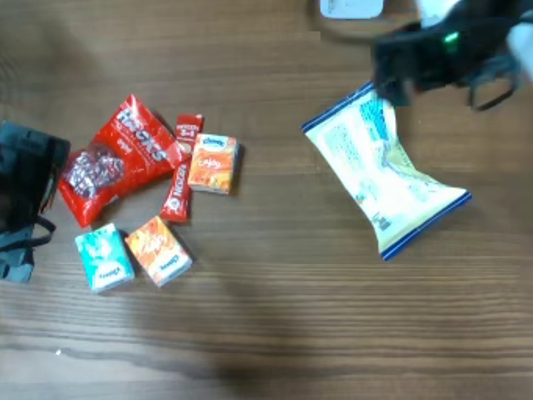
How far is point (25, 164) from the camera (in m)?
0.64
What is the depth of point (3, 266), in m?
0.66
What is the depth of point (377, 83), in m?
0.73
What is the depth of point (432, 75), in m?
0.66
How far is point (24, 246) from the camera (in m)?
0.64
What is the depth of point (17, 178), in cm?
62.2
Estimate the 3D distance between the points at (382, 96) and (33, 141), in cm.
33.7
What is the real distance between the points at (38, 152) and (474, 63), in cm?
40.4
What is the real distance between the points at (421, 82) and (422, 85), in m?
0.003
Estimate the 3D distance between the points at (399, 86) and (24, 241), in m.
0.37
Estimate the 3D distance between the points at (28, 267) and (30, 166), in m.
0.10
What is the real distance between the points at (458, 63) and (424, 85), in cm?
3.6
